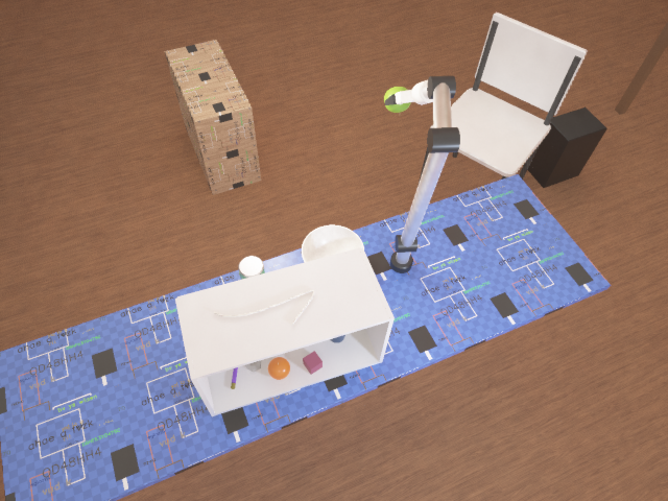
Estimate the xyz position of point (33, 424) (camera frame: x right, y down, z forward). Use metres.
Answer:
(-0.779, 0.451, 1.355)

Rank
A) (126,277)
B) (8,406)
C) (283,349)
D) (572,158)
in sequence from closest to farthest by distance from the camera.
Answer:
(283,349) → (8,406) → (126,277) → (572,158)

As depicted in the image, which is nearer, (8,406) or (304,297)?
(304,297)

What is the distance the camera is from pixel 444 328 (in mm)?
1541

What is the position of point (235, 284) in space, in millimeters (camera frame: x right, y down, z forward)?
(-243, 84, 1287)

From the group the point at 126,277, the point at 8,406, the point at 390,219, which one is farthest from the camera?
the point at 126,277

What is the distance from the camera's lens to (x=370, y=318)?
4.081 ft

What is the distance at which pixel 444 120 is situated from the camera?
113.6 centimetres

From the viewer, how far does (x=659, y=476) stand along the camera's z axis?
79.17 inches

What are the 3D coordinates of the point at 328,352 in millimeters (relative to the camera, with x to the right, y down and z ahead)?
(-16, 288, 1477)

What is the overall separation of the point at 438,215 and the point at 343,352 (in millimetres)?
603

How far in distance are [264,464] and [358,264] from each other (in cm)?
108.0

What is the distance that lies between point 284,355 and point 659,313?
6.206 feet

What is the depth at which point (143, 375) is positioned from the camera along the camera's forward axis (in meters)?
1.436

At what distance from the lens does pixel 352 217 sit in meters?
2.675

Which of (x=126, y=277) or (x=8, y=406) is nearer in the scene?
(x=8, y=406)

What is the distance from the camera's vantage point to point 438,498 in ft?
6.387

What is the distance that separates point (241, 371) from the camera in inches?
56.67

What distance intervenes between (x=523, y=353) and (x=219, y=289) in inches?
60.49

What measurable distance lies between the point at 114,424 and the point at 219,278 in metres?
0.498

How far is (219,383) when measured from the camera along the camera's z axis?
4.652ft

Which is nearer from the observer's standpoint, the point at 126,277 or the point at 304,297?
the point at 304,297

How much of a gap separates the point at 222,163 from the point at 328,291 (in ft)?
4.924
